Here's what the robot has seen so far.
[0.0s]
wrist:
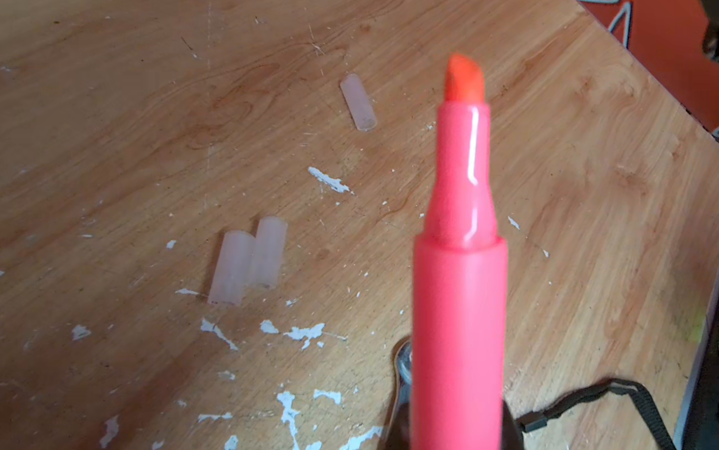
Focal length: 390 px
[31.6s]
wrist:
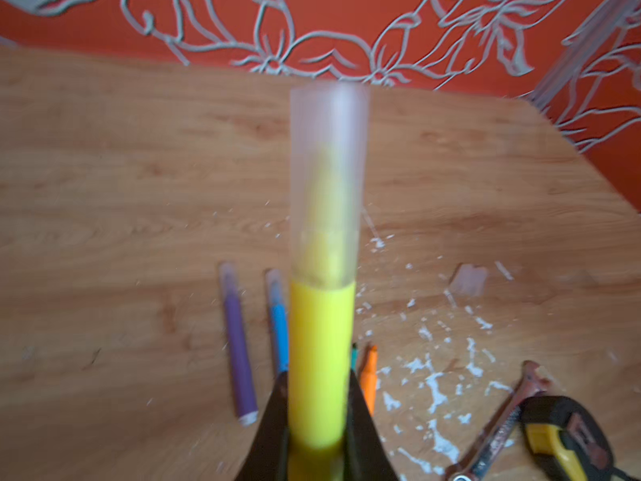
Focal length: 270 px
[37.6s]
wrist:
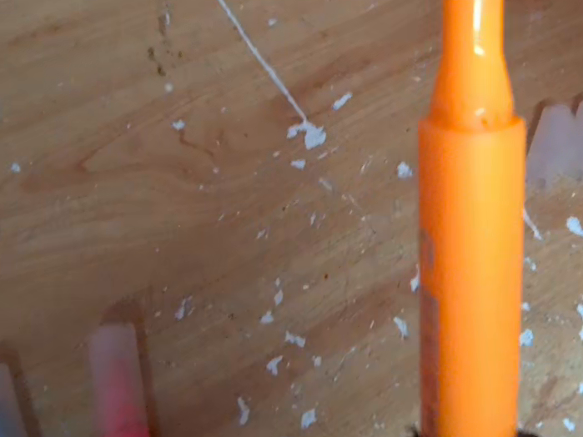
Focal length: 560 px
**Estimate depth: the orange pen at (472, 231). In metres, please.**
0.071 meters

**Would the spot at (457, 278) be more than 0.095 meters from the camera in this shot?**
no

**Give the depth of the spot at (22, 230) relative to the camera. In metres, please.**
0.267 meters

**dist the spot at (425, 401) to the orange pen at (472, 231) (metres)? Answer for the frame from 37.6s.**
0.027 meters

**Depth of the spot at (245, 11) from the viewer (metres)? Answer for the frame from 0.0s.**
0.298 meters

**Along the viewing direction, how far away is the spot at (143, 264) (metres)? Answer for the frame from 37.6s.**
0.255 meters

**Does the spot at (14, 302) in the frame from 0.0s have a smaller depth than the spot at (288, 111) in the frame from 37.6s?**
yes

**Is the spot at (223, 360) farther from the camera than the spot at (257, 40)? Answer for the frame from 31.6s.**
no

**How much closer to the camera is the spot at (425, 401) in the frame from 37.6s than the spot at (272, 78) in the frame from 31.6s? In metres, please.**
0.408 meters

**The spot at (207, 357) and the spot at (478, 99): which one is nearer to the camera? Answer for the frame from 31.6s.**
the spot at (207, 357)

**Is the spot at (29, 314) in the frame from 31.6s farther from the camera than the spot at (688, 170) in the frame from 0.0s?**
no

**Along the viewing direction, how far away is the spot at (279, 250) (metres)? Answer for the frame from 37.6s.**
0.248 meters

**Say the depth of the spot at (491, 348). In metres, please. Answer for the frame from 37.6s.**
0.076 meters

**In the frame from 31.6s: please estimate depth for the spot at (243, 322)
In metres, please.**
0.252 meters

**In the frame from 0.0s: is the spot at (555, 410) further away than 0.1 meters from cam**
yes

